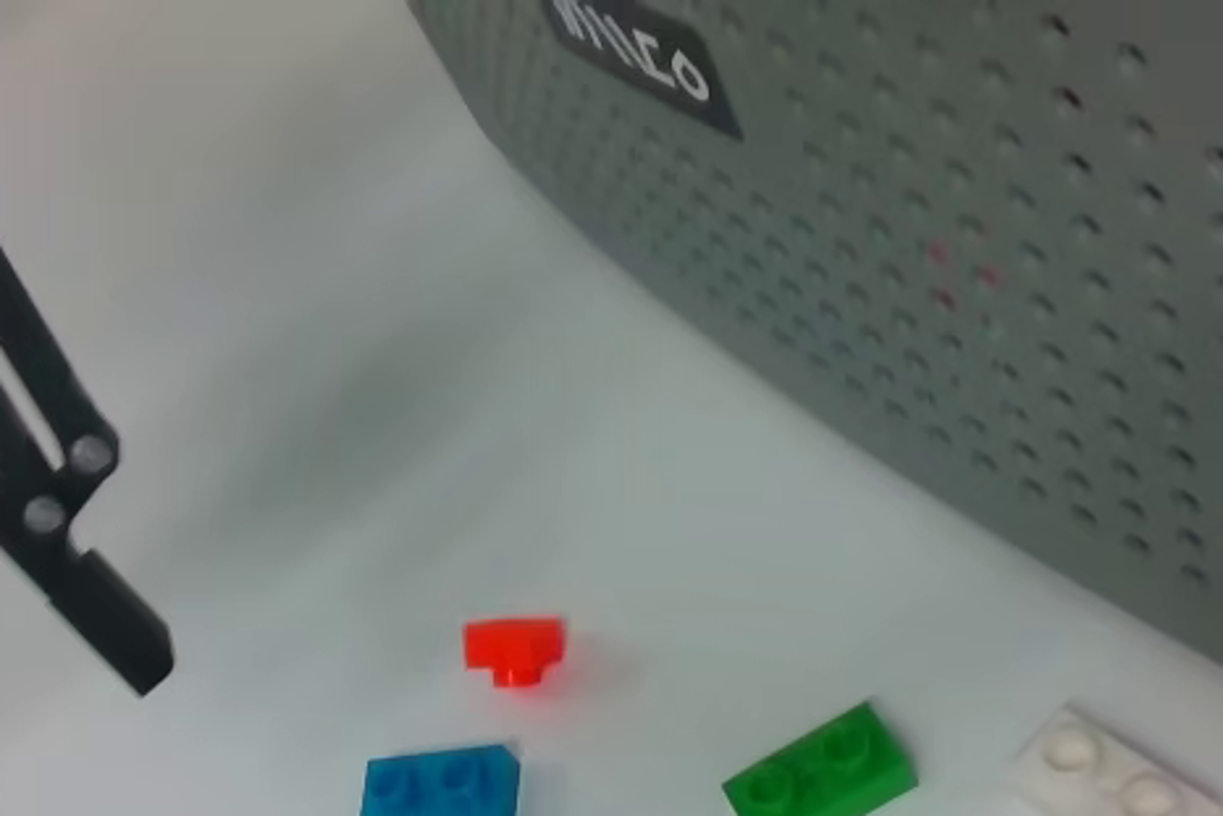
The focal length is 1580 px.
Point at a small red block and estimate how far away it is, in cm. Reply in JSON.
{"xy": [518, 649], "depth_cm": 32.5}
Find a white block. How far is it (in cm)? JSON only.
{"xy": [1106, 793], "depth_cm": 26.5}
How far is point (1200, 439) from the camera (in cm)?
21.3
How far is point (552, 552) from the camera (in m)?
0.35
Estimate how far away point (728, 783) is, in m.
0.29
